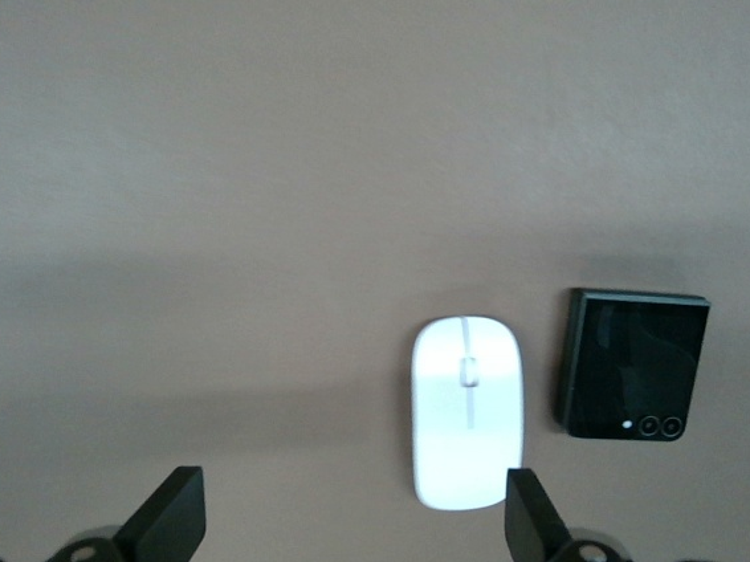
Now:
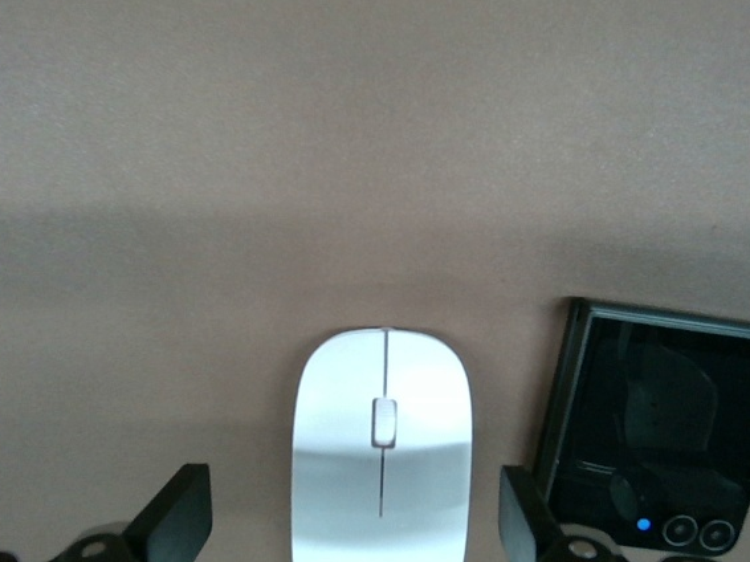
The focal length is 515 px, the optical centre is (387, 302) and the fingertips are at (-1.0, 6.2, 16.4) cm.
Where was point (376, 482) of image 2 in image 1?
[465, 407]
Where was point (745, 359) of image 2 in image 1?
[677, 317]
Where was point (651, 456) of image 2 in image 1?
[628, 381]
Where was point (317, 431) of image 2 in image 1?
[428, 381]
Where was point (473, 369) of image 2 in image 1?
[516, 337]
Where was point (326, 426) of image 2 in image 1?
[432, 378]
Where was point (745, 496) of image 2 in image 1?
[686, 402]
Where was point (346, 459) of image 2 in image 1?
[446, 397]
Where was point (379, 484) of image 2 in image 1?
[467, 408]
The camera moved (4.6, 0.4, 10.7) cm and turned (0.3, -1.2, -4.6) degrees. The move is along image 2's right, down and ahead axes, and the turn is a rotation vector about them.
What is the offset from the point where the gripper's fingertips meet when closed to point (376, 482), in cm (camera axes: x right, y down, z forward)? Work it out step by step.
Same point in image 1: (465, 407)
Lens distortion: small
Without the rotation = (465, 407) rotated by (-0.3, 1.2, 4.6) degrees = (467, 417)
Disparity in x = 467 − 376 = 91 px
Pixels from centre = 467 − 387 = 80 px
Depth = (focal length × move right − pixels from centre × move ahead) / disparity = (515 × 4.6 − 80 × 10.7) / 91 = (2369 − 856) / 91 = 1513 / 91 = 16.6 cm
Right of the camera = (x − centre x) × depth / focal length = (376 − 387) × 16.6 / 515 = -0.4 cm
Down from the camera = (y − centre y) × depth / focal length = (482 − 302) × 16.6 / 515 = 5.8 cm
From the fingertips = (right, down, depth) − fingertips = (-0.4, 5.8, 16.6) − (-1.0, 6.2, 16.4) = (0.6, -0.4, 0.2) cm
Is that point where the fingertips would close? yes
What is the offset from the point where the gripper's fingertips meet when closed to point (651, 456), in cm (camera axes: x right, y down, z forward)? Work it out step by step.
Same point in image 1: (628, 381)
Lens distortion: small
Without the rotation = (628, 381) rotated by (-0.3, 1.2, 4.6) degrees = (634, 404)
Disparity in y = 404 − 456 = -52 px
Pixels from centre = 404 − 302 = 102 px
Depth = (focal length × move down − pixels from centre × move ahead) / disparity = (515 × 0.4 − 102 × 10.7) / (-52) = (206 − 1091.4) / (-52) = -885.4 / (-52) = 17.0 cm
Right of the camera = (x − centre x) × depth / focal length = (651 − 387) × 17.0 / 515 = 8.7 cm
Down from the camera = (y − centre y) × depth / focal length = (456 − 302) × 17.0 / 515 = 5.1 cm
From the fingertips = (right, down, depth) − fingertips = (8.7, 5.1, 17.0) − (-1.0, 6.2, 16.4) = (9.7, -1.1, 0.6) cm
Is that point where the fingertips would close? no
